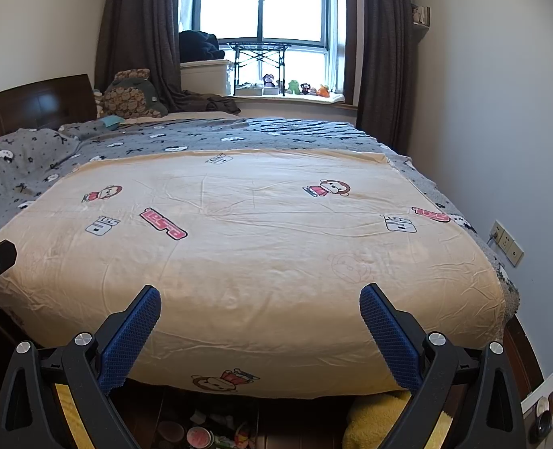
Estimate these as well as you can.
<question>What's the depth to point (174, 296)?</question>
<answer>Around 29.7cm.</answer>
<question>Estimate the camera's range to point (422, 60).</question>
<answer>Around 138.5cm.</answer>
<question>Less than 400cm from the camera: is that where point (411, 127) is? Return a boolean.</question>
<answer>True</answer>
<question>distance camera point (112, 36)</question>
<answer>Around 126.1cm.</answer>
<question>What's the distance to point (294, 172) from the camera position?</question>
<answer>Around 66.3cm.</answer>
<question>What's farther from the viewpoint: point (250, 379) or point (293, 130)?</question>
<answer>Point (293, 130).</answer>
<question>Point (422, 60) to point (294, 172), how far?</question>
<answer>Around 176.4cm.</answer>
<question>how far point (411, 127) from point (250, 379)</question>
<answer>Around 209.8cm.</answer>
